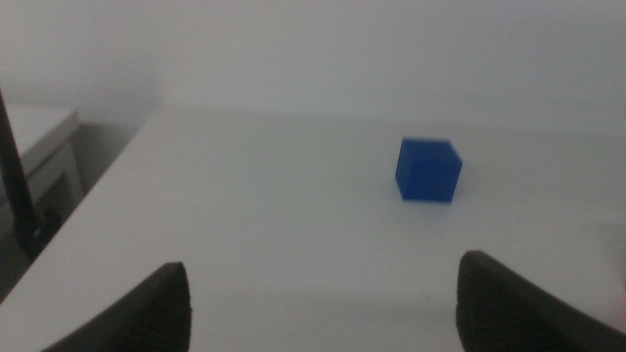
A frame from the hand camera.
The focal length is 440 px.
Q: Which side of the fingers is the blue cube on, and how far over? Roughly is fine.
A: Right: 110 millimeters.
Q: how much further forward from fingertips to the blue cube
Roughly is fine.
A: 308 millimeters.
